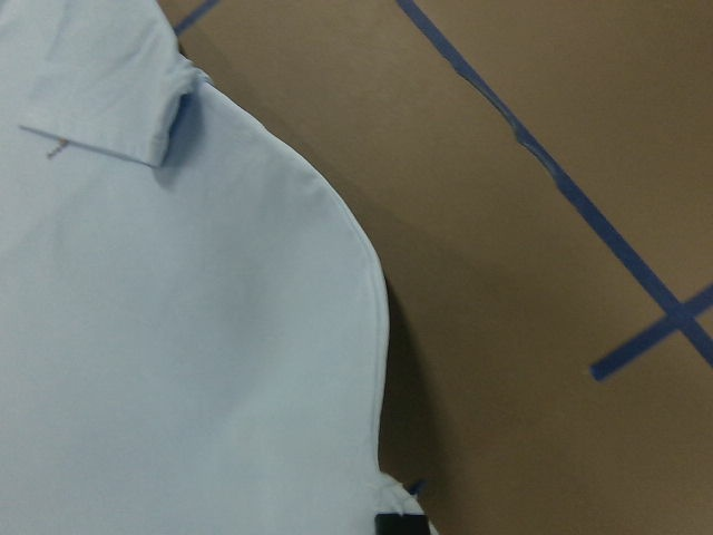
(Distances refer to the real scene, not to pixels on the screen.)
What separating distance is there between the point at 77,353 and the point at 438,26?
34.2 cm

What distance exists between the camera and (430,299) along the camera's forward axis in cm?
33.6

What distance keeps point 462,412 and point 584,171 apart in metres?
0.170

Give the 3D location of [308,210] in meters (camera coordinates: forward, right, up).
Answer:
(0.320, -0.031, 0.035)

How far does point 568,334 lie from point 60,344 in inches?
13.43

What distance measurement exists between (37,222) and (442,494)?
0.343m

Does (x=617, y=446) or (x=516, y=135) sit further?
(x=516, y=135)

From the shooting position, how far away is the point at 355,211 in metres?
0.359

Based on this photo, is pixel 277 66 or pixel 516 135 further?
pixel 277 66

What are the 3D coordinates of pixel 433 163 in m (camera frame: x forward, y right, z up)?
(0.355, 0.052, 0.071)

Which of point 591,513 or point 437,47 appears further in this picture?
point 437,47

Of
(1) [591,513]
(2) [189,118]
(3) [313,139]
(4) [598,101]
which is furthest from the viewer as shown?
(3) [313,139]

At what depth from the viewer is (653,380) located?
29.2 centimetres

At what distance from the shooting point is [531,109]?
0.340 meters

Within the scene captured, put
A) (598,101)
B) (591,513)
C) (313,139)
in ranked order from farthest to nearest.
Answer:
(313,139), (598,101), (591,513)

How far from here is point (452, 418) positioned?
315mm

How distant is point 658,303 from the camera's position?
0.981 feet

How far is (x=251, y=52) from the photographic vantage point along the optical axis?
16.22 inches

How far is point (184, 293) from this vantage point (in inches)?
13.52

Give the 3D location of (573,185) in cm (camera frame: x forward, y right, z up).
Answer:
(32.7, 13.6, 5.1)

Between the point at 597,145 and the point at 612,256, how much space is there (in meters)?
0.071

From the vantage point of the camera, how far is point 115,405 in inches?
13.51

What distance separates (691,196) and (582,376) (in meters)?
0.125
